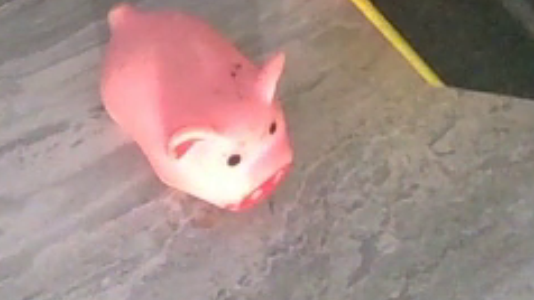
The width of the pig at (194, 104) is 4.3 centimeters.
